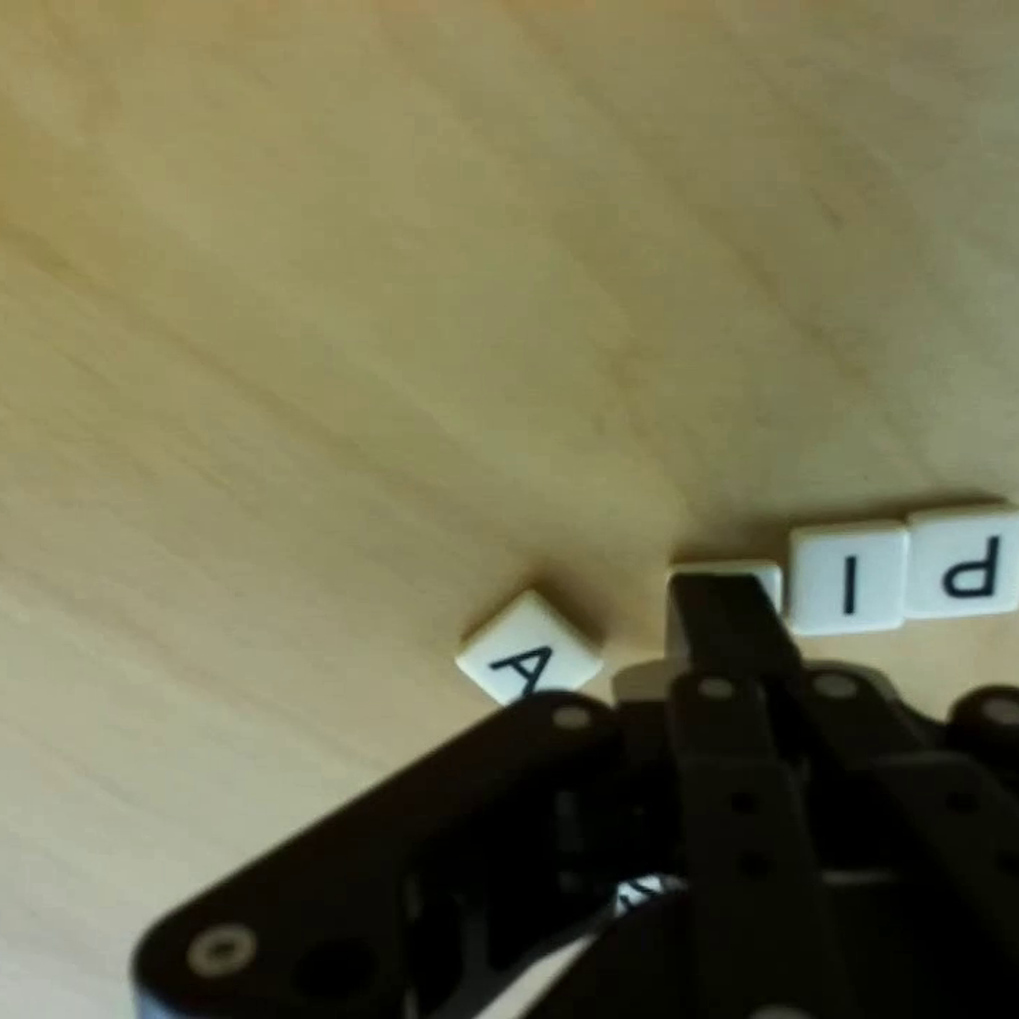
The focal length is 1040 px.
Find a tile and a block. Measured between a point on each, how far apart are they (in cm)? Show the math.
Tile: pixel (971, 542), depth ≈ 16.6 cm
Block: pixel (524, 655), depth ≈ 17.7 cm
Difference across the image ≈ 7.4 cm
Depth difference = 17.7 - 16.6 = 1.1 cm
Straight-line distance = √(difference across the image² + depth difference²) = √(7.4² + 1.1²) = 7.5 cm
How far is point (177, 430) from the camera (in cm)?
16.3
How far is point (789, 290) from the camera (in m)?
0.152
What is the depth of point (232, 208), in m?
0.149
